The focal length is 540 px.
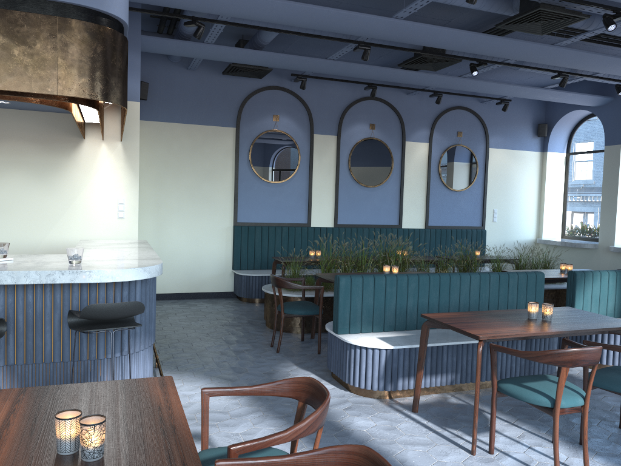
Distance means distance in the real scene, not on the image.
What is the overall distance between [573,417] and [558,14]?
3625mm

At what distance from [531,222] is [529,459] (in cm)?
791

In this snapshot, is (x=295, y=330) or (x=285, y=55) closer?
(x=295, y=330)

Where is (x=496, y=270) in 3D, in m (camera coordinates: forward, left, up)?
(7.76, -2.69, -0.55)

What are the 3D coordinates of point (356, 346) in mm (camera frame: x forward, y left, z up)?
(4338, -374, -912)

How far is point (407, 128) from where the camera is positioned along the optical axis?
9.45 metres

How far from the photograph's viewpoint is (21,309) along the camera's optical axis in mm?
3410

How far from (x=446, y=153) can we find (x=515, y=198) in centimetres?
177

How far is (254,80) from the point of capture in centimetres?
846

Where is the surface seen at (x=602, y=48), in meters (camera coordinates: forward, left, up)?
(7.72, -4.19, 2.65)

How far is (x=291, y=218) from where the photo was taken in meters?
8.82

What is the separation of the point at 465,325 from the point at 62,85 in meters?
3.11

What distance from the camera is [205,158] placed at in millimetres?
8273

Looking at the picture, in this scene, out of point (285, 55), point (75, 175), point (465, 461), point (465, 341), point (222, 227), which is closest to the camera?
point (465, 461)

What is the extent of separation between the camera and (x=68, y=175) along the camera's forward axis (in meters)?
6.17

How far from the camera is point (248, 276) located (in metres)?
8.11

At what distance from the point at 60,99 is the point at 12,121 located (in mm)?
2756

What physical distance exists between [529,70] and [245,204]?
4647mm

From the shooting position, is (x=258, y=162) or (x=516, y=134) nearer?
(x=258, y=162)

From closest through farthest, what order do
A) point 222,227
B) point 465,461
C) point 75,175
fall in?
point 465,461
point 75,175
point 222,227

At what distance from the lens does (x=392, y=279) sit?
469 cm

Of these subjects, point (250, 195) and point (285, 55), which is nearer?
point (285, 55)

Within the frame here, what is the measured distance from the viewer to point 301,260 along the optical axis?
740 centimetres
